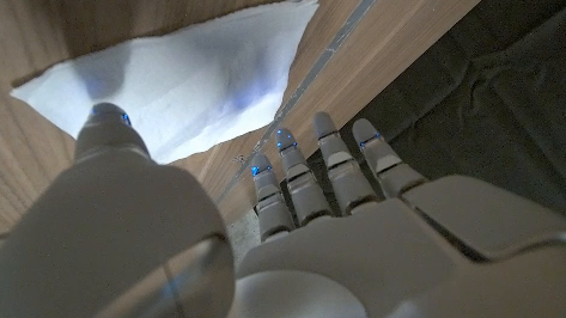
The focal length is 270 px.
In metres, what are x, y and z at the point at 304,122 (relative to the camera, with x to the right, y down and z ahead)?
(0.031, -0.049, 0.386)

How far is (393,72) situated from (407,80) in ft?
0.162

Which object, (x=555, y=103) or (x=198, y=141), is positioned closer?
(x=198, y=141)

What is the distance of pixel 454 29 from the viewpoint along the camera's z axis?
37.9 cm

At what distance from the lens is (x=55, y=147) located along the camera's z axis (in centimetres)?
15.5

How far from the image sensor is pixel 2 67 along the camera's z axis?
0.339 ft

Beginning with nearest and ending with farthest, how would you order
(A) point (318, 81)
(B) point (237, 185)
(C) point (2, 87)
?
(C) point (2, 87) → (A) point (318, 81) → (B) point (237, 185)

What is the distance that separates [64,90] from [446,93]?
1.504ft

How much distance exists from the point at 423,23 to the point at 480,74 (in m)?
0.138

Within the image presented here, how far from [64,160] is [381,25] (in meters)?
0.274

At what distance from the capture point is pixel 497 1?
339 millimetres

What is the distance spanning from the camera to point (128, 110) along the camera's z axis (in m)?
0.158

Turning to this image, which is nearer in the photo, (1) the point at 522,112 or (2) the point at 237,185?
(1) the point at 522,112

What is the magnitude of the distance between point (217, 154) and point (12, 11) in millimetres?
220

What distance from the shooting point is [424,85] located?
428 millimetres

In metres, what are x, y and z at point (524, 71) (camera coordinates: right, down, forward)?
(0.307, -0.103, 0.338)

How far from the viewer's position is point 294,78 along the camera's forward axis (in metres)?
0.249

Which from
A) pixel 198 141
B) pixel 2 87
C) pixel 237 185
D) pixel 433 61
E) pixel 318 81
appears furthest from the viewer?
pixel 237 185

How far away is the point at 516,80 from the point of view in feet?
1.137

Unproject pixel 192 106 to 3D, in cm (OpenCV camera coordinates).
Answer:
(-6.4, -3.4, 18.7)

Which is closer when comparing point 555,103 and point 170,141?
point 170,141

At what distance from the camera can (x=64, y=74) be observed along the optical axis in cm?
11.8

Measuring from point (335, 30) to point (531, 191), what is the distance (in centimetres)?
36.4
